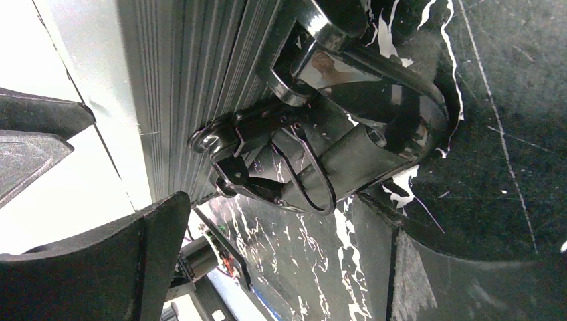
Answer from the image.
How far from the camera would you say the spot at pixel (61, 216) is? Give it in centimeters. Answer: 61.1 cm
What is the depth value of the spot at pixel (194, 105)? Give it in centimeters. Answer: 10.0 cm
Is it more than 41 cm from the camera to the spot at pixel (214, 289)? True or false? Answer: True
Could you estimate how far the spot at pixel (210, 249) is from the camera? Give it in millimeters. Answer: 492 mm
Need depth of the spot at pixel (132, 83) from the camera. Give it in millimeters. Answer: 76 mm
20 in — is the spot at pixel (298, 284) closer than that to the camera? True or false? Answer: True
